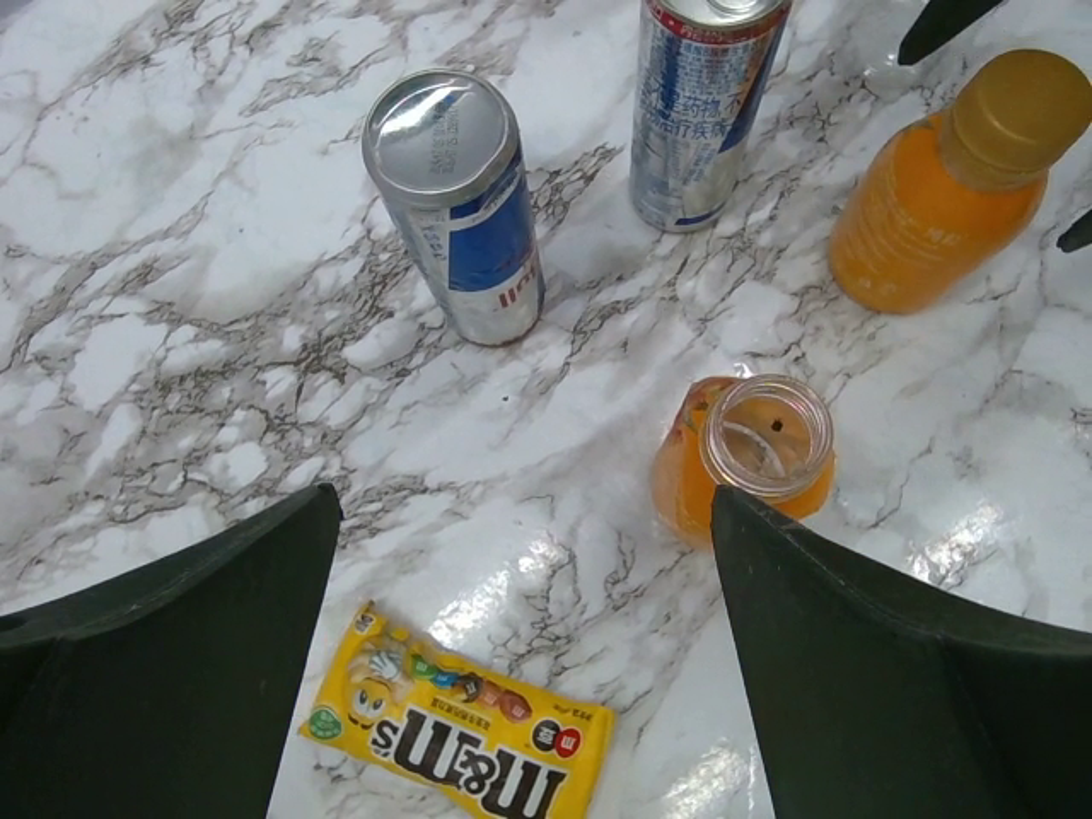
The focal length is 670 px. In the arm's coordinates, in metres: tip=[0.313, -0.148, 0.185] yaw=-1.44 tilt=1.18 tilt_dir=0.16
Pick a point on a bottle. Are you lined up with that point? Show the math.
Bottle: at (949, 191)
Going straight down, the gripper lands at: (564, 566)
Gap right in the image: about 0.150 m
Gap up in the image: about 0.126 m
Image right, in the arm's axes = (cos(yaw), sin(yaw)) = (cos(-1.44), sin(-1.44)) = (0.130, -0.991)
Image up, in the arm's axes = (-sin(yaw), cos(yaw)) = (0.991, 0.130)
Move = gap right * image right + gap up * image up = 0.150 * (0.130, -0.991) + 0.126 * (0.991, 0.130) = (0.144, -0.132) m
Goal = tip + move = (0.313, -0.148) + (0.144, -0.132) = (0.457, -0.280) m
Distance to move = sqrt(0.144^2 + (-0.132)^2) = 0.195 m
Lined up (within 0.02 m)? 0.195 >= 0.02, so no
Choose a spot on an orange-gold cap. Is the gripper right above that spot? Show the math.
Orange-gold cap: at (1021, 110)
Going straight down, the gripper lands at: (564, 566)
Gap right in the image: about 0.160 m
Gap up in the image: about 0.134 m
Image right, in the arm's axes = (cos(yaw), sin(yaw)) = (cos(-1.44), sin(-1.44)) = (0.130, -0.991)
Image up, in the arm's axes = (-sin(yaw), cos(yaw)) = (0.991, 0.130)
Move = gap right * image right + gap up * image up = 0.160 * (0.130, -0.991) + 0.134 * (0.991, 0.130) = (0.154, -0.141) m
Goal = tip + move = (0.313, -0.148) + (0.154, -0.141) = (0.467, -0.289) m
Distance to move = sqrt(0.154^2 + (-0.141)^2) = 0.209 m
Lined up (within 0.02 m)? 0.209 >= 0.02, so no
